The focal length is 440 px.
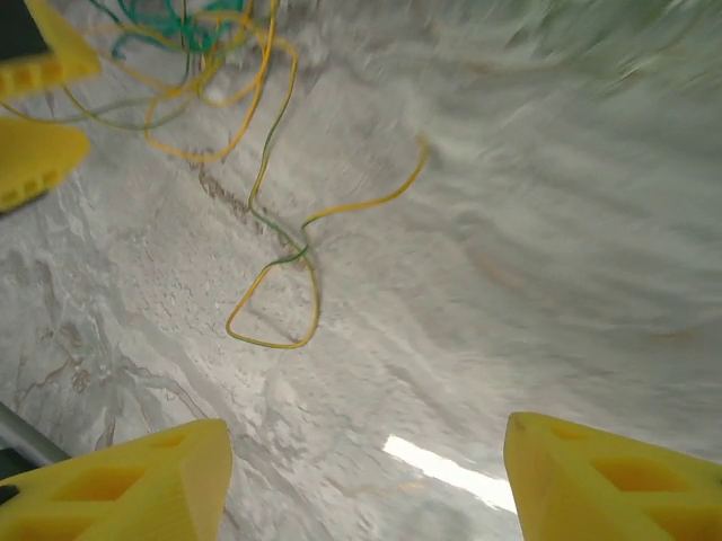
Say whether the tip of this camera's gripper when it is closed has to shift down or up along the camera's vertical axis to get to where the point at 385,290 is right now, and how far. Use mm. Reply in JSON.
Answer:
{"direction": "up", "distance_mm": 27}

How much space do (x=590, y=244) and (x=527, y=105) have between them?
0.189ft

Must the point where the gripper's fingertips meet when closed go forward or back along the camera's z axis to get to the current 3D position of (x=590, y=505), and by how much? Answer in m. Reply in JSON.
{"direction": "back", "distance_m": 0.032}

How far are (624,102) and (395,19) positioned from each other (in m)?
0.105

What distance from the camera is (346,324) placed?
19.9 centimetres

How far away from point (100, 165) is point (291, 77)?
0.577 ft

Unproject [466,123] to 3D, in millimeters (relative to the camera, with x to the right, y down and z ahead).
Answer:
(42, -60, 177)

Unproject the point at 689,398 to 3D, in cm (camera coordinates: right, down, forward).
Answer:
(10.1, 3.9, 13.4)

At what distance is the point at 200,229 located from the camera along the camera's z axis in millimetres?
254

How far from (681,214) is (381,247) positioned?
10.8 cm

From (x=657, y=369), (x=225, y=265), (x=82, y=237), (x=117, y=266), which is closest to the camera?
(x=657, y=369)

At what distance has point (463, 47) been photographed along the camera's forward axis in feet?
0.592

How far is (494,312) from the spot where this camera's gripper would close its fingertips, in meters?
0.090

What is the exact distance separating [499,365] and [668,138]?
9.5 centimetres

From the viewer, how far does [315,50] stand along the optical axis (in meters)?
0.221

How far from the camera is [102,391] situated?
293mm

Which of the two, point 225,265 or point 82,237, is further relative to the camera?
point 82,237

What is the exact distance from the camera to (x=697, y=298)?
13.5 cm

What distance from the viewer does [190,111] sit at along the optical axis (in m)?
0.267

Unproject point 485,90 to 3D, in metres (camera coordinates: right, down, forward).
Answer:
(0.049, -0.072, 0.174)

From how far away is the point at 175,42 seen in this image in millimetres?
277

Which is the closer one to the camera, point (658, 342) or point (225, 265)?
point (658, 342)

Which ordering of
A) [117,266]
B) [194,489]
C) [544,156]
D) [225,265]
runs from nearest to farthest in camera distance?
[194,489] < [544,156] < [225,265] < [117,266]

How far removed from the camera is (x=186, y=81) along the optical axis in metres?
0.271

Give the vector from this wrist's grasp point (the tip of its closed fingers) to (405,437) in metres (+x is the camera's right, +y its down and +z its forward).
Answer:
(0.017, 0.033, 0.087)

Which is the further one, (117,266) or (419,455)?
(117,266)

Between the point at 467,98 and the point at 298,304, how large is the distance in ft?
0.391
